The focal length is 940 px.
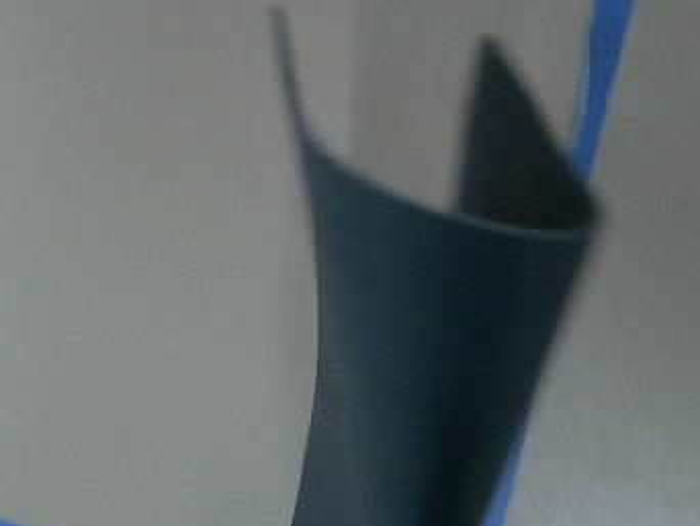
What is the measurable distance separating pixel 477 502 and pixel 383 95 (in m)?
0.117

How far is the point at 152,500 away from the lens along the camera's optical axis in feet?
0.962

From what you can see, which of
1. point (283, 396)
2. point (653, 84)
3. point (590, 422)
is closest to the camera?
point (653, 84)

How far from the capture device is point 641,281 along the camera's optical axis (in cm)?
24.0

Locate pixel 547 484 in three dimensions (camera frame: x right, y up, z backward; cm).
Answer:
(5.2, -5.8, -25.8)

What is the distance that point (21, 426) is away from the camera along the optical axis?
300 mm

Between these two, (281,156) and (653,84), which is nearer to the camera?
(653,84)

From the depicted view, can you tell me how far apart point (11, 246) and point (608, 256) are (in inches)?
6.88

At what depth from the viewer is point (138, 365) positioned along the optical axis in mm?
284

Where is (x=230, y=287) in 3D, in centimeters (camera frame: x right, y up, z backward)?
(-3.4, -0.7, -27.0)

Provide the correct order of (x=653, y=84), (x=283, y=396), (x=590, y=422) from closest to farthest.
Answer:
(x=653, y=84)
(x=590, y=422)
(x=283, y=396)

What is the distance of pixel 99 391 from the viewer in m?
0.290

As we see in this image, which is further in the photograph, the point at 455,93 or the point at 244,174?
the point at 244,174

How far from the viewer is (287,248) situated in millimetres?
262

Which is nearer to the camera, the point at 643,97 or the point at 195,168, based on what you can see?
the point at 643,97

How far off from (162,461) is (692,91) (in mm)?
183

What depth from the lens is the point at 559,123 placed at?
0.236m

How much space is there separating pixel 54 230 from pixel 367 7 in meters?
0.116

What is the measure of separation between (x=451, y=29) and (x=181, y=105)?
3.08 inches

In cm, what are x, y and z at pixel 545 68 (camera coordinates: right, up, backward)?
(4.8, 4.8, -23.3)

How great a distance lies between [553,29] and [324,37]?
59mm

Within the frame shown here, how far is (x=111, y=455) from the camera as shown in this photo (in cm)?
29.4

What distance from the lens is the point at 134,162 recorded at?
268 millimetres
